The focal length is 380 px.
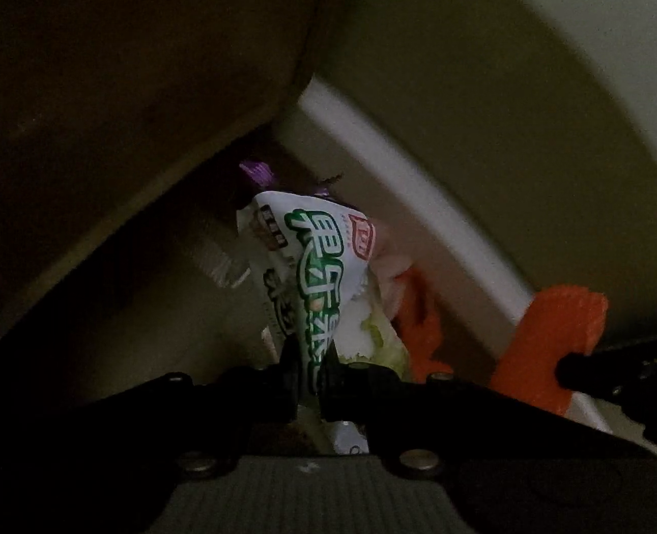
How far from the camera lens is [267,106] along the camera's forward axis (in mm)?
401

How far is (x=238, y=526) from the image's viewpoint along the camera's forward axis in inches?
1.88

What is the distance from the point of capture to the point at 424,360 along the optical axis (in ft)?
1.71

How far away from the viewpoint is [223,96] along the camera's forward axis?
313 mm

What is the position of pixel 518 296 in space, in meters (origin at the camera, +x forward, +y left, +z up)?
(0.507, -0.278, -0.044)

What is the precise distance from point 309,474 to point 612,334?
0.61m

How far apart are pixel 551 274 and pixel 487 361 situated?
17.6 centimetres

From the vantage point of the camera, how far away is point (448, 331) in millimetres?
556

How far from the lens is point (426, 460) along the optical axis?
0.06 metres

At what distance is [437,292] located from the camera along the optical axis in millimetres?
549

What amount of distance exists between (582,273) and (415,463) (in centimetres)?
51.9

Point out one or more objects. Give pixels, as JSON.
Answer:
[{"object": "white-and-green snack wrapper", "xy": [312, 264]}]

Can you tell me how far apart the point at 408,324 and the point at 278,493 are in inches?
18.91

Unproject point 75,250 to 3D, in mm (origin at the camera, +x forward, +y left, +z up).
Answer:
(283, 223, 14)

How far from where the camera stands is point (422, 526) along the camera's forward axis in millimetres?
48
